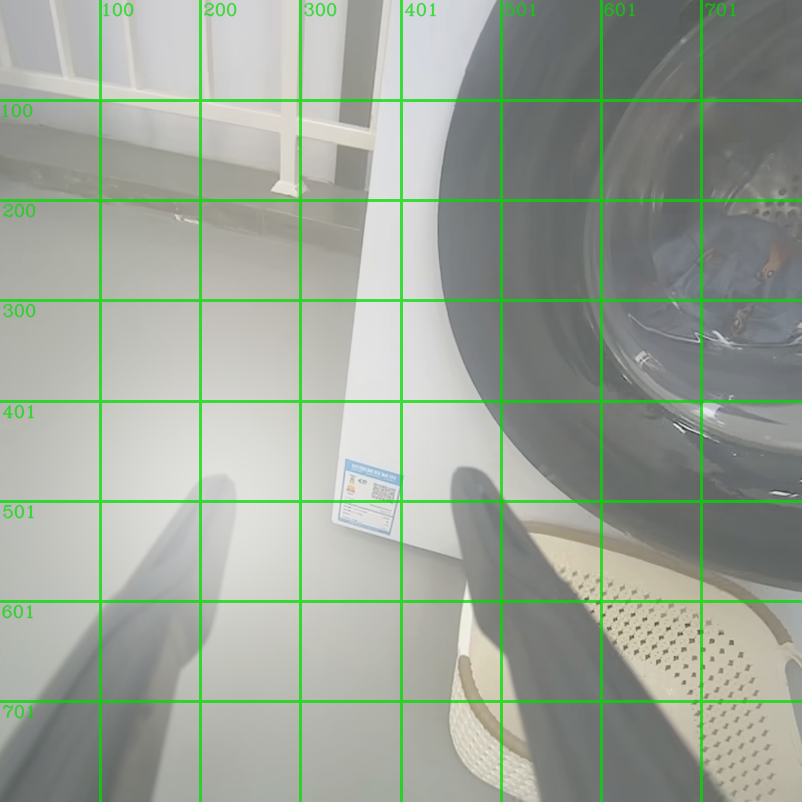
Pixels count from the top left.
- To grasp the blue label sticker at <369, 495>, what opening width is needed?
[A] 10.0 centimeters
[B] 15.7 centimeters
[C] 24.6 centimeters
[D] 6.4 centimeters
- [D]
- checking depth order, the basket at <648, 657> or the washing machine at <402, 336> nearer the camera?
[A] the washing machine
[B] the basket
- [A]
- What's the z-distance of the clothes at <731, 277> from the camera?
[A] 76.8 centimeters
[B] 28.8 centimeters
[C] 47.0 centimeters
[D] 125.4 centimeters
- [C]
